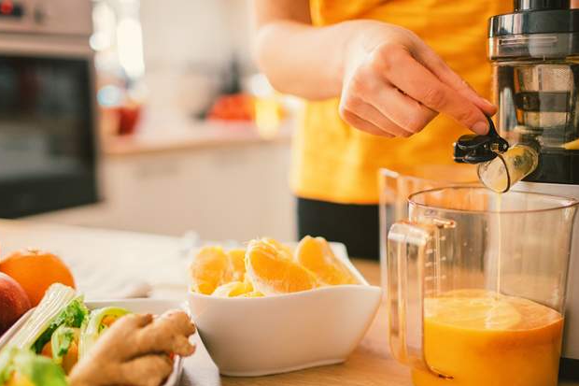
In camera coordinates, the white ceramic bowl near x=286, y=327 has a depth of 36 in.
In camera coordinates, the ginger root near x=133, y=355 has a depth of 31 in.
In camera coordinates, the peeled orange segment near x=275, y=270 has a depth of 36 in.
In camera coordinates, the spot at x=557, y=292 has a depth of 35 in.
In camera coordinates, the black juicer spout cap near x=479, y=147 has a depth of 34 in.
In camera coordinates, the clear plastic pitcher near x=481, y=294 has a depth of 36 in.
